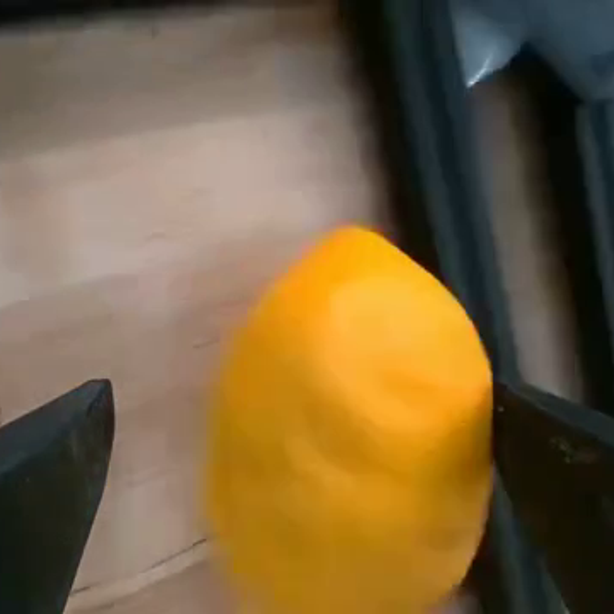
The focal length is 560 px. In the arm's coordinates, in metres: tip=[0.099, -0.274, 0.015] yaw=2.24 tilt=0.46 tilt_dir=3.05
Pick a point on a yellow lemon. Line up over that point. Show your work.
Yellow lemon: at (350, 425)
Spot straight below the gripper: (312, 402)
Error right in the image ≈ 0.000 m
Error up in the image ≈ 0.000 m
Image right, in the arm's axes = (cos(yaw), sin(yaw)) = (cos(2.24), sin(2.24)) = (-0.620, 0.784)
Image up, in the arm's axes = (-sin(yaw), cos(yaw)) = (-0.784, -0.620)
Move = error right * image right + error up * image up = 0.000 * (-0.620, 0.784) + 0.000 * (-0.784, -0.620) = (0.000, 0.000) m
Goal = tip + move = (0.099, -0.274) + (0.000, 0.000) = (0.099, -0.274) m
Length of the move = sqrt(0.000^2 + 0.000^2) = 0.000 m
Lined up before the move (within 0.02 m)? 0.000 < 0.02, so yes
